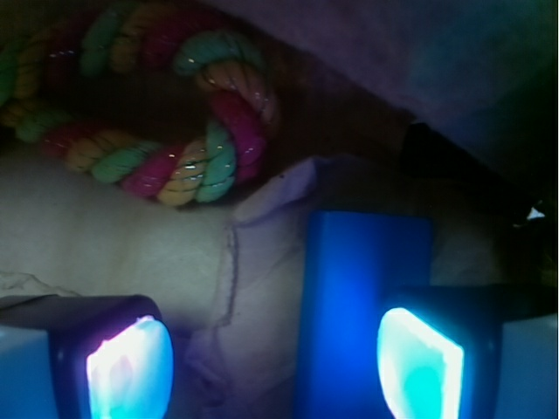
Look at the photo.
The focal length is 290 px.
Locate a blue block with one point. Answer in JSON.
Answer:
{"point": [359, 288]}
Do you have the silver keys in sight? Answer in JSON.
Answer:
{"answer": false}
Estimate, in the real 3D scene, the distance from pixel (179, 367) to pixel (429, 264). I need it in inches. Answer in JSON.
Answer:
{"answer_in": 3.1}
